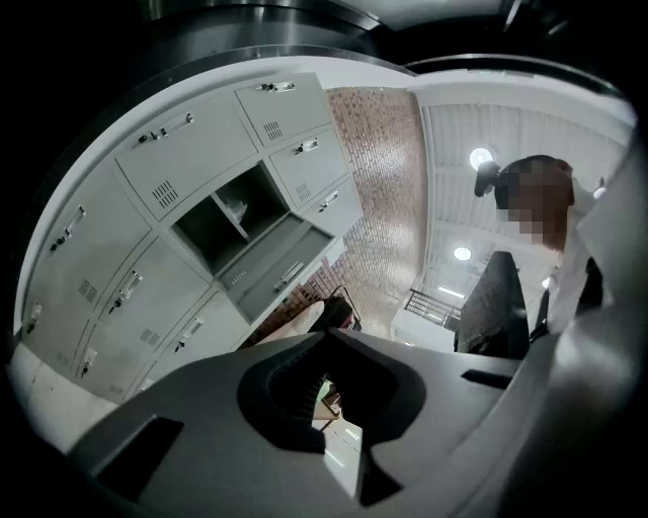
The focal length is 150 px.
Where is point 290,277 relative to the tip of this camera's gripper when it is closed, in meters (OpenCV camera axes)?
(-0.126, 0.014, 0.387)

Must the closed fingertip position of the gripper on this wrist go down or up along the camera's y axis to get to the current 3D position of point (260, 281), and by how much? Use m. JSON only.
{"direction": "down", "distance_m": 0.032}

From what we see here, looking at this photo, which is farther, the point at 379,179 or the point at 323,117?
the point at 379,179

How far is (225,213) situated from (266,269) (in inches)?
11.06

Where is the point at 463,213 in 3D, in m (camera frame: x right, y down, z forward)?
(3.622, -1.147, 3.146)

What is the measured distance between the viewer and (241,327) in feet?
2.10

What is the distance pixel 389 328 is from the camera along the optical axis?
429.6 centimetres

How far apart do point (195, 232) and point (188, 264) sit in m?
0.39

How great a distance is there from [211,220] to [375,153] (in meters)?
1.83

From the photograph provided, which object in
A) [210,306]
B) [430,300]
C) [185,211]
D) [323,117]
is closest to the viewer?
[185,211]

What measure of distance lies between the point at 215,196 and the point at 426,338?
506.0cm

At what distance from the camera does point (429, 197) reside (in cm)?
345.6

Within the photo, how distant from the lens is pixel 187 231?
0.66 m

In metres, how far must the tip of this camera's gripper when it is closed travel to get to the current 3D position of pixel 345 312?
1.35

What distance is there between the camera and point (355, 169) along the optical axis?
56.97 inches

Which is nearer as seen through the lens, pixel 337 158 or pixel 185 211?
pixel 185 211

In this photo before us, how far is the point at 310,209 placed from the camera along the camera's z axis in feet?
2.40

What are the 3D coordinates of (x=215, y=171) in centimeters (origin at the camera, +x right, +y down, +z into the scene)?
(-37.4, -29.2, 41.1)

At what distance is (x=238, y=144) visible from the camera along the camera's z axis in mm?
428

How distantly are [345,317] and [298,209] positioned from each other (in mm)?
1067

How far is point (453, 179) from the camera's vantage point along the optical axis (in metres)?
2.83

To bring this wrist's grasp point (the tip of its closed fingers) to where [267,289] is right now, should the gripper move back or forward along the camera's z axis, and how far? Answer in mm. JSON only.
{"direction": "forward", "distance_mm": 373}

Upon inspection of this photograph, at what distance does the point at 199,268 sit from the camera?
46.3cm

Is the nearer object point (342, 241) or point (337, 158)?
point (337, 158)

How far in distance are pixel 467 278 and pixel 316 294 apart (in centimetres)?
530.0

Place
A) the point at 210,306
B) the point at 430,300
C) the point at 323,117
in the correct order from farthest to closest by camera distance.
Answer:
the point at 430,300 → the point at 323,117 → the point at 210,306

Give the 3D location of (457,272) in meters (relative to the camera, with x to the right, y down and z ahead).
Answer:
(4.357, 0.509, 4.143)
